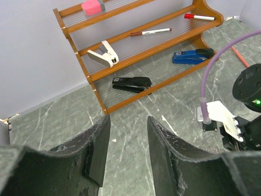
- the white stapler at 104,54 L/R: left
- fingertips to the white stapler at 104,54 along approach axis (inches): 12.8
